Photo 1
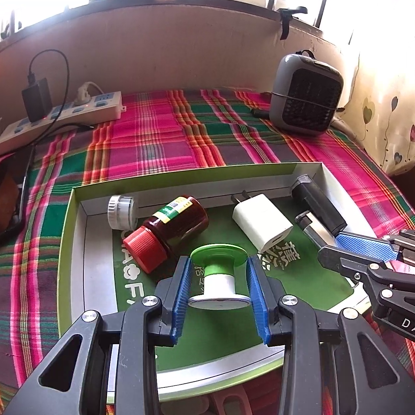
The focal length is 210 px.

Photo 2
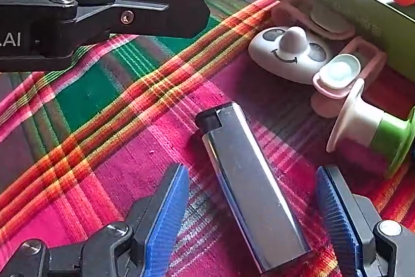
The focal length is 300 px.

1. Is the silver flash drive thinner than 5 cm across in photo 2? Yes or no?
yes
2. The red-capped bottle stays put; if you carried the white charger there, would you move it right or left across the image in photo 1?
left
